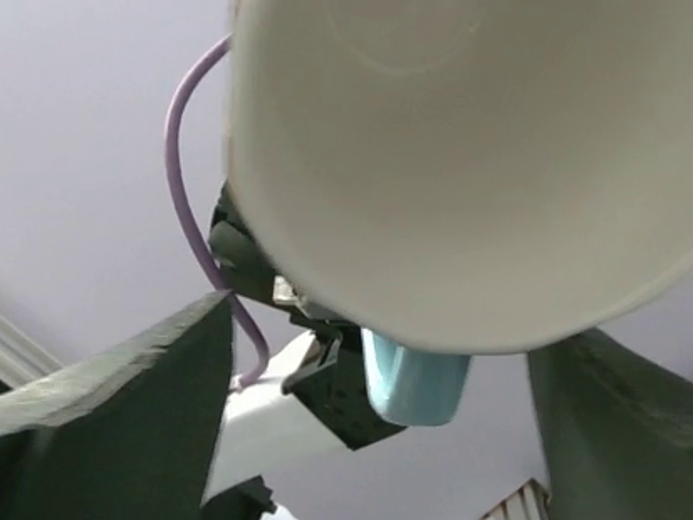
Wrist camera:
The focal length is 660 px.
1. What's the camera's distance to pixel 648,336? A rough figure will do. Don't use digits.
Seventy-six centimetres.
2. Can you tell how far pixel 497,168 is from the camera? A rough figure will do. Don't use digits.
Eleven centimetres.
3. I'd like the distance from the camera to pixel 83,468. A rough figure will do. Don't use digits.
Eight centimetres.
4. Where along the depth axis is pixel 559,135, counting from the camera? A rough figure will do. Don't use digits.
Ten centimetres.
5. Pixel 571,515 — depth? A rough figure will do. Don't use digits.
Eleven centimetres.
6. Find the distance between pixel 151,12 and the camera. A rough figure will do. Don't use digits.
Seventy centimetres.
7. At what distance from the camera does pixel 415,458 appear? A rough figure will do. Don't use digits.
Eighty-four centimetres.
